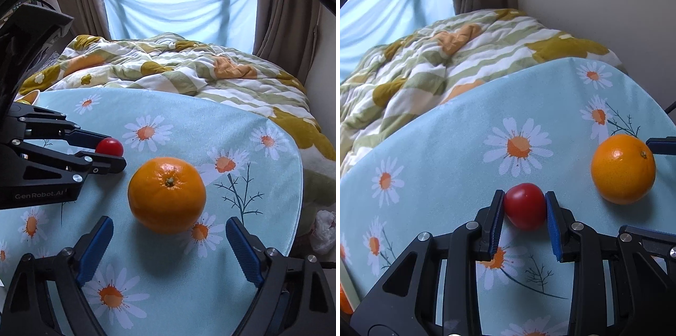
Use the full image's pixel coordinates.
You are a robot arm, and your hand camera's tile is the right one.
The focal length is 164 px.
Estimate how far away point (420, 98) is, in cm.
33.5
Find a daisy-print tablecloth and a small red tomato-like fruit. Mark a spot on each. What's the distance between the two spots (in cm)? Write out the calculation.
Daisy-print tablecloth: at (463, 177), depth ≈ 13.3 cm
Small red tomato-like fruit: at (524, 206), depth ≈ 10.0 cm
Offset across the image ≈ 5.5 cm
Depth offset = 13.3 − 10.0 = 3.3 cm
Distance = √(offset across the image² + depth offset²) = √(5.5² + 3.3²) = 6.4 cm
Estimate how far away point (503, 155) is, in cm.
14.3
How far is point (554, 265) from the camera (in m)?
0.107
